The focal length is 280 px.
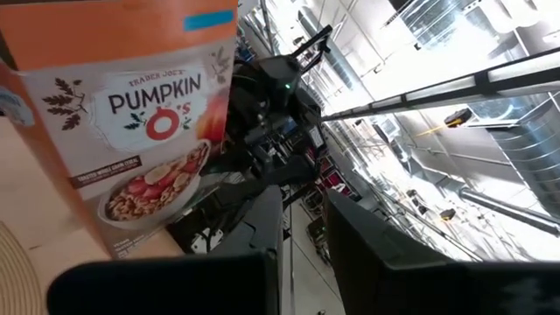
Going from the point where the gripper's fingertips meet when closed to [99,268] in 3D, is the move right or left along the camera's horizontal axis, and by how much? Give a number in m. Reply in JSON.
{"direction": "left", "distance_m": 0.033}

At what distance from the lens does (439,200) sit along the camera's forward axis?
4672 millimetres

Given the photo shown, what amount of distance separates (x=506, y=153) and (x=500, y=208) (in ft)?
4.277

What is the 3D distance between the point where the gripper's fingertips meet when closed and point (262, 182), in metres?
0.377

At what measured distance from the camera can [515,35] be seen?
2054mm

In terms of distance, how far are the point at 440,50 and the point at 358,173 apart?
2.721 m

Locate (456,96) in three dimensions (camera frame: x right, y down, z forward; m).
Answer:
(1.332, -0.443, 2.094)

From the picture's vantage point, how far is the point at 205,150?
0.375 m

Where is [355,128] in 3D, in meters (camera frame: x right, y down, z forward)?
(1.367, -0.490, 4.945)

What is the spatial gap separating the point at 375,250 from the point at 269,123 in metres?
0.420

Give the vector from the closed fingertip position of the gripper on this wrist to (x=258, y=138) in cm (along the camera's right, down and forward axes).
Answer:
(-4.1, -4.7, 35.0)

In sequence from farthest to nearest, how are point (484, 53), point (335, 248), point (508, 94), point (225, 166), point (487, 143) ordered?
point (487, 143) → point (484, 53) → point (508, 94) → point (225, 166) → point (335, 248)

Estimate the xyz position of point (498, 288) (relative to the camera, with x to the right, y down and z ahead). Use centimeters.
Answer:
(2.7, 1.6, 3.5)

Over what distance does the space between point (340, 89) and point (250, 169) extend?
4639 mm

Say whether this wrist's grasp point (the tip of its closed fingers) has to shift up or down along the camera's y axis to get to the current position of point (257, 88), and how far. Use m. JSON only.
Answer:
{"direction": "up", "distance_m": 0.128}

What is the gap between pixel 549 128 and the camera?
7.257 ft

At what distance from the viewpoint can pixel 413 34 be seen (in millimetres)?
2748

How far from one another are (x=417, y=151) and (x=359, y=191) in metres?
1.196

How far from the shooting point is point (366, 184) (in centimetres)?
504.7

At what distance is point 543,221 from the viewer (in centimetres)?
290.1

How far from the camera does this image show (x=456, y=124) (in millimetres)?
3176

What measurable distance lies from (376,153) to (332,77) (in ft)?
5.003

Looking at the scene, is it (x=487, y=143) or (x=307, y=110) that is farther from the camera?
(x=487, y=143)

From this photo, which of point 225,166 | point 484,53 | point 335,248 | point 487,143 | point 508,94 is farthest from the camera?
point 487,143

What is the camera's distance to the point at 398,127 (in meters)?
4.822

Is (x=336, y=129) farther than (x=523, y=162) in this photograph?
Yes
